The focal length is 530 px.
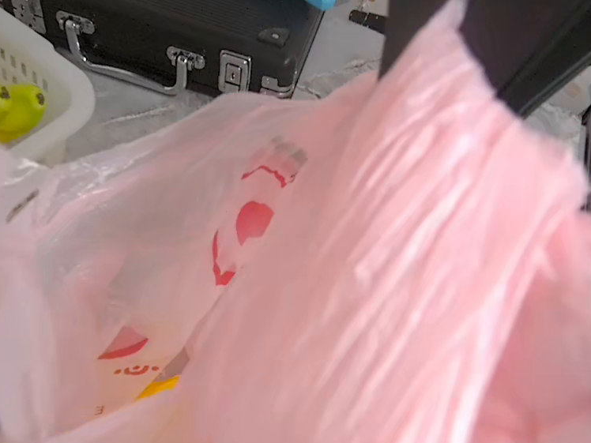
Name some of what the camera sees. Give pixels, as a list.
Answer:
- bag (370,313)

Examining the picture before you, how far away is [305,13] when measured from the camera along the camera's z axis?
1.711 feet

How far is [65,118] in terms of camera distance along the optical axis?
1.070 feet

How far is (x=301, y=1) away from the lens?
1.746 ft

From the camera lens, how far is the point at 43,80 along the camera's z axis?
0.357 meters

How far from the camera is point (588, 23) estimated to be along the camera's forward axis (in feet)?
0.215

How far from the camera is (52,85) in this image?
35.3cm
